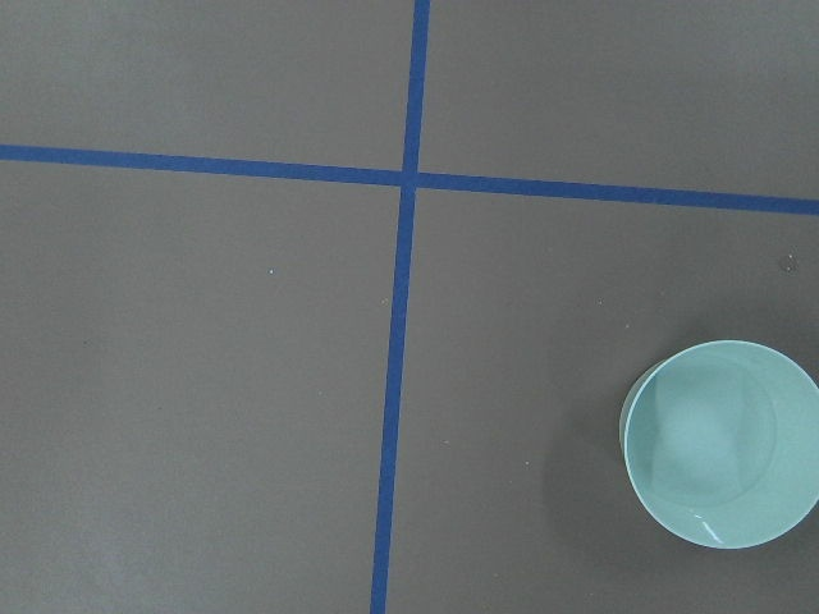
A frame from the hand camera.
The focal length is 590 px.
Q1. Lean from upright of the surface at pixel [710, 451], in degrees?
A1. 85

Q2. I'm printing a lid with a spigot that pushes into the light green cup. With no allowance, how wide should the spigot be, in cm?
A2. 11.6

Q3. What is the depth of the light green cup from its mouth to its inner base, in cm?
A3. 3.9

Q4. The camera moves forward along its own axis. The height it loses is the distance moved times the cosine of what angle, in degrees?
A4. 2

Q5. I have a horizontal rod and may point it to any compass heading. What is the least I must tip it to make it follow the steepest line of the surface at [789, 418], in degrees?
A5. 68

